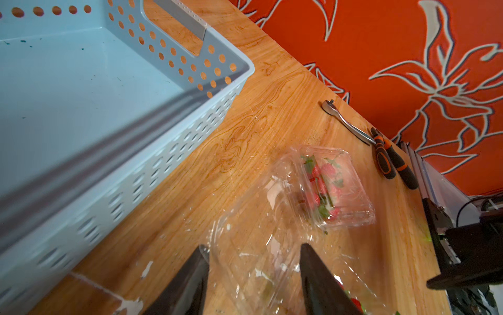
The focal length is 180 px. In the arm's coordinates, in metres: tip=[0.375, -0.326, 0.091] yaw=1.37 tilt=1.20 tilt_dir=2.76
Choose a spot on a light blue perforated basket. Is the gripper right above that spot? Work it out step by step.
Light blue perforated basket: at (109, 108)
Going straight down, the gripper lands at: (218, 271)
Error right in the picture ≈ -0.128 m
Error up in the picture ≈ 0.117 m
Picture right, in the arm's axes = (cos(yaw), sin(yaw)) = (cos(1.37), sin(1.37)) = (0.199, 0.980)
Picture up, in the arm's axes = (-sin(yaw), cos(yaw)) = (-0.980, 0.199)
Move = error right × picture right + error up × picture up = -0.128 × (0.199, 0.980) + 0.117 × (-0.980, 0.199) = (-0.140, -0.102) m
Goal = tip + move = (0.375, -0.326) + (-0.140, -0.102) = (0.235, -0.428) m
Length of the move = √((-0.140)² + (-0.102)²) = 0.173 m
Lined up (within 0.02 m)? 0.173 ≥ 0.02, so no
